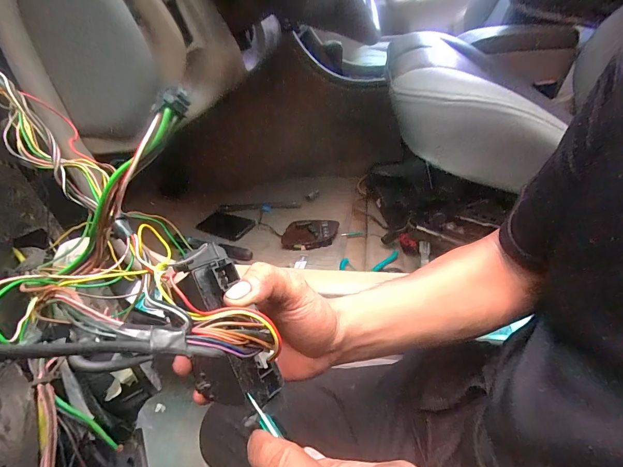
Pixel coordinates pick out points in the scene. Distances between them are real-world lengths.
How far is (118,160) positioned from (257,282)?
1.219 ft

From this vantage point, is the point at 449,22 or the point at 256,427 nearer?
the point at 256,427

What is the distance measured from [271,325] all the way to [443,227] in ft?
1.62

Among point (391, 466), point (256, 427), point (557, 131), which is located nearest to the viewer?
point (391, 466)

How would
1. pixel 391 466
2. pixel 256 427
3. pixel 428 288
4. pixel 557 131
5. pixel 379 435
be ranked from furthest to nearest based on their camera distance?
pixel 557 131, pixel 379 435, pixel 428 288, pixel 256 427, pixel 391 466

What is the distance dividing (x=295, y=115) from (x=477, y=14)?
4.598 ft

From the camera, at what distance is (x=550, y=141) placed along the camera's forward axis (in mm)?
451

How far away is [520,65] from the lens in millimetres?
885

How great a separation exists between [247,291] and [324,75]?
826mm

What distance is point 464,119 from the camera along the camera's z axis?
47.0 cm

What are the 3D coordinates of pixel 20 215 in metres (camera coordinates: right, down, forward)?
(-0.279, -0.017, 0.313)

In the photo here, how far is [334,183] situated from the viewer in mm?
993

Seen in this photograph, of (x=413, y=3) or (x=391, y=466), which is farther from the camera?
(x=413, y=3)

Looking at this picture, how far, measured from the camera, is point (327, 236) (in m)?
0.80

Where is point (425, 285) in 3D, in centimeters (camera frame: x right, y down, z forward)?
(11.2, 5.1, 31.9)

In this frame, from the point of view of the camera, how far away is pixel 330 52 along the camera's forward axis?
1107mm

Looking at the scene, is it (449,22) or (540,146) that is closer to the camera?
(540,146)

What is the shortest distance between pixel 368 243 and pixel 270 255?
0.23 m

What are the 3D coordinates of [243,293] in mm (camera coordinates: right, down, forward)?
(-44, 39, 212)

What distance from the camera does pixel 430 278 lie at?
32.8 centimetres

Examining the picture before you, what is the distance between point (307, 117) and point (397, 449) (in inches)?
31.08

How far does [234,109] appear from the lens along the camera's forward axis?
0.75 meters

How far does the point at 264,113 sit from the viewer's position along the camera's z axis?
2.734 ft
